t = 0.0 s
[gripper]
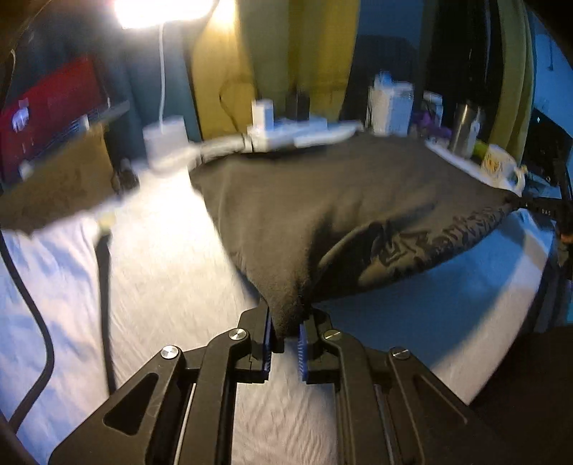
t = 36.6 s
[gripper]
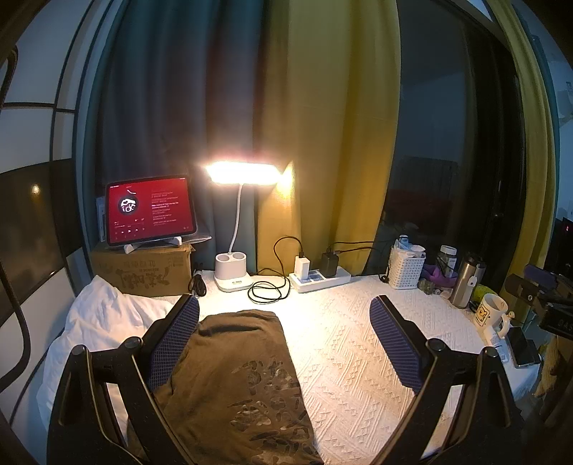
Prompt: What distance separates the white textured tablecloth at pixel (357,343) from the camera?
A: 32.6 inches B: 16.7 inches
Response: B

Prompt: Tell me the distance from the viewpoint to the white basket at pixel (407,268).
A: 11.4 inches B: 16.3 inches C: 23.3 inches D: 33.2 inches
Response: C

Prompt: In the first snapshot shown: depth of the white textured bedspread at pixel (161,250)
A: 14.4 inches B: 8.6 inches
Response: B

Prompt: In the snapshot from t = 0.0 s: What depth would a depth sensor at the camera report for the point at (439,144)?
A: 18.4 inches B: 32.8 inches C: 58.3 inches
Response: A

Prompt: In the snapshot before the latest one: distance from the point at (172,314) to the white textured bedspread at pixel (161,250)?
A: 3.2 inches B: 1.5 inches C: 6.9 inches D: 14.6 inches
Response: A

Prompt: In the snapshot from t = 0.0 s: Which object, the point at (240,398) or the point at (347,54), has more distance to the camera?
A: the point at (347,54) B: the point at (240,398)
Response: A

